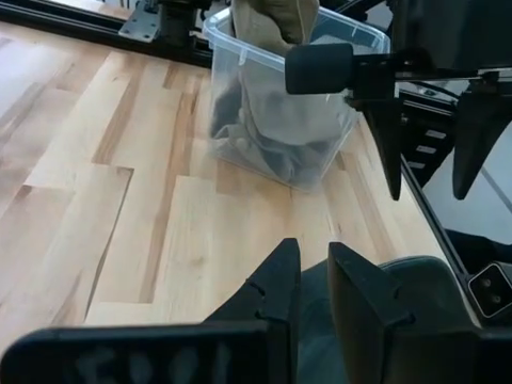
What is the Euclidean distance from the gripper fingertips to the hat seen at x=412, y=299? (in centimeters) Reply in plain English. Answer: The distance from the fingertips to the hat seen at x=412, y=299 is 4.4 cm.
